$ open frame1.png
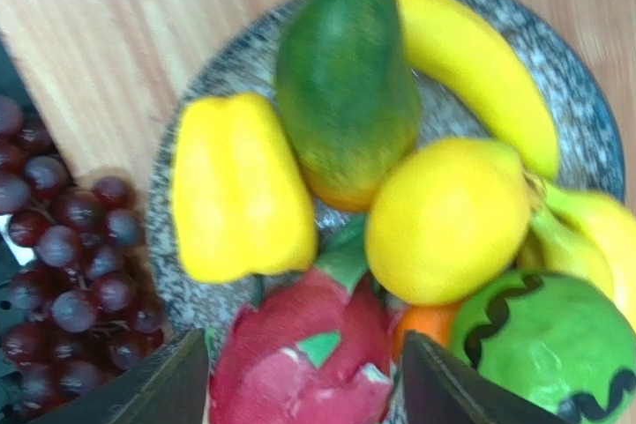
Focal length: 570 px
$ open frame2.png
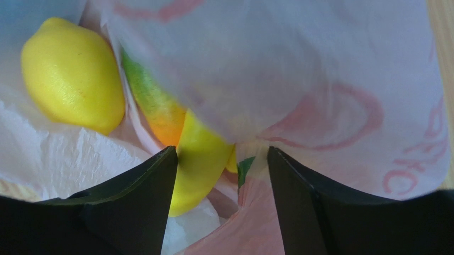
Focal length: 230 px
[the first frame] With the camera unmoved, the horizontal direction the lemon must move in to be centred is left.
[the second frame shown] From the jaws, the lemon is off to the left as seen in the photo.
